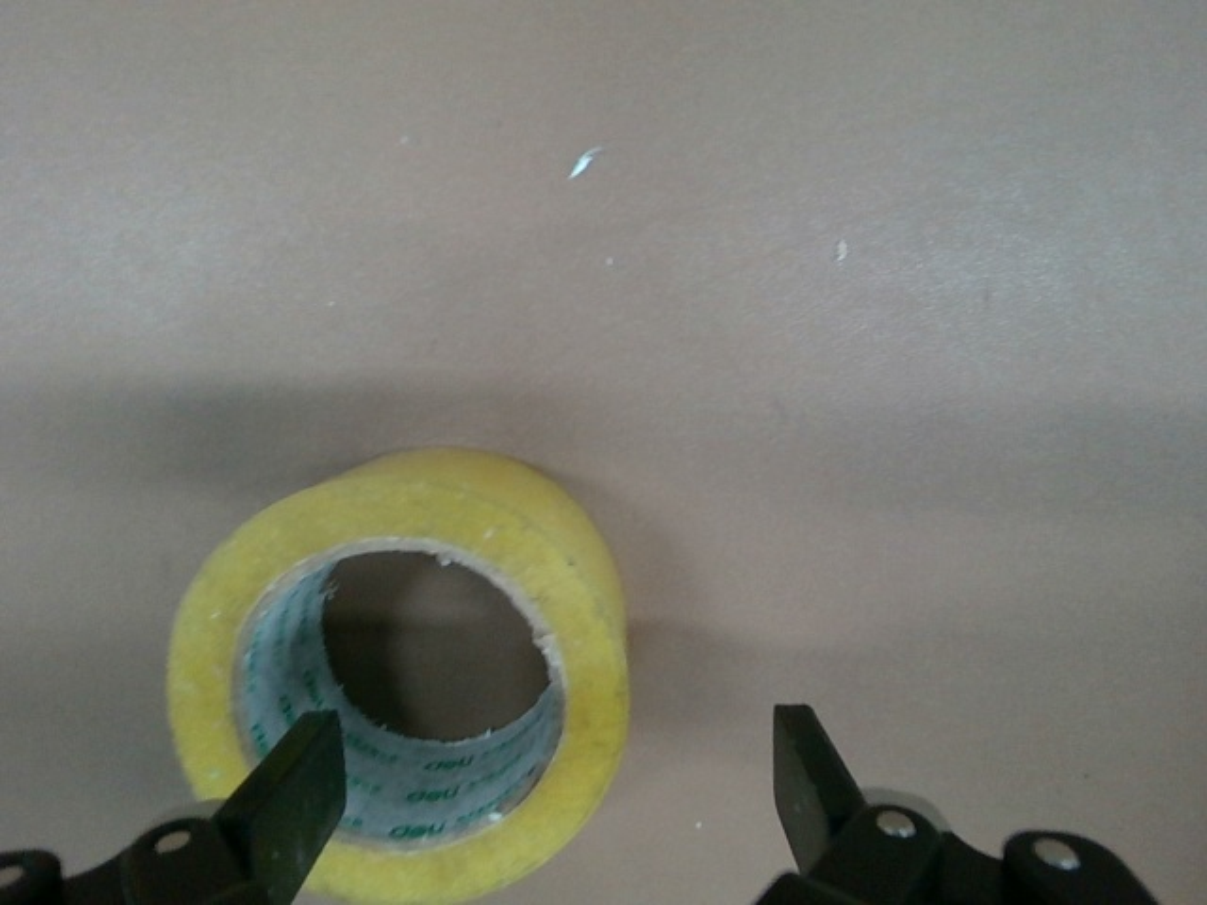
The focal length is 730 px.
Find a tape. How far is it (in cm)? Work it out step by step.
Location: (449, 821)
Edges: (168, 683), (624, 670)
Span in pixels = √((624 - 168)² + (683 - 670)²) = 456 px
Real span ≈ 11.1 cm
Depth = focal length × real span / span in pixels = 730 × 11.1 / 456 = 17.8 cm
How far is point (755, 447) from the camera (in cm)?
20.3
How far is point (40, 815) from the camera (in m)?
0.23
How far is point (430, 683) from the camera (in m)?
0.22
